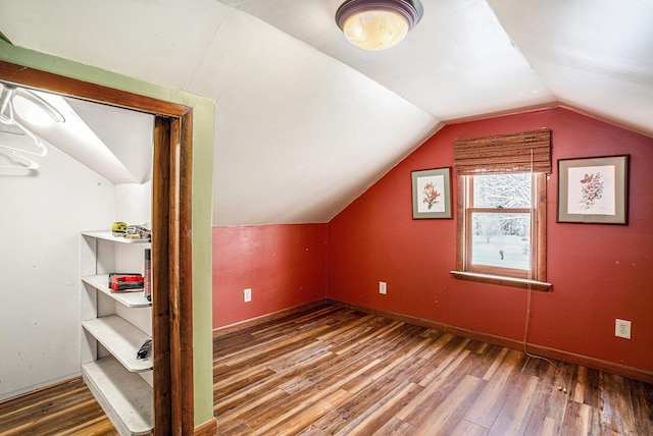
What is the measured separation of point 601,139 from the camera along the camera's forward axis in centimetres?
254

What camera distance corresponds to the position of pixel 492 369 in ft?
8.55

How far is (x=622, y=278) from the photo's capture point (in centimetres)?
251

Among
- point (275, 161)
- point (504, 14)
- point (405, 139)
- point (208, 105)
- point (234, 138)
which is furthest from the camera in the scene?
point (405, 139)

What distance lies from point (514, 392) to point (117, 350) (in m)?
2.57

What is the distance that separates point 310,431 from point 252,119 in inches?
73.5

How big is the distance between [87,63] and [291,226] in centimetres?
272

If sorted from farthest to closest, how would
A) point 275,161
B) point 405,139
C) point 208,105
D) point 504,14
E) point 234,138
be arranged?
point 405,139
point 275,161
point 234,138
point 208,105
point 504,14

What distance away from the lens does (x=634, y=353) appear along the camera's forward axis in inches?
97.0

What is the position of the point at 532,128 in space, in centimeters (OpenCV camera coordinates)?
(174, -75, 284)

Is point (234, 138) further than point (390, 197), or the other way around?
point (390, 197)

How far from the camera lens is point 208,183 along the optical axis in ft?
6.02

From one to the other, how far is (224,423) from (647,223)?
10.3ft

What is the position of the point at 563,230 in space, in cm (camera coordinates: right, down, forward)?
(194, 10, 275)

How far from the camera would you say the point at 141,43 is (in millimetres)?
1437

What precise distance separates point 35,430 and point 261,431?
131 cm

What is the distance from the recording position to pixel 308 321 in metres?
3.71

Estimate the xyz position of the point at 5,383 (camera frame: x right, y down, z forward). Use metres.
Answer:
(-2.12, 1.09, 2.22)

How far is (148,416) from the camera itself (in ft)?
6.25

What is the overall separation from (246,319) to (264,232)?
0.93 m

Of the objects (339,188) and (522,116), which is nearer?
(522,116)

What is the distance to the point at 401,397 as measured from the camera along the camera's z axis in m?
2.22
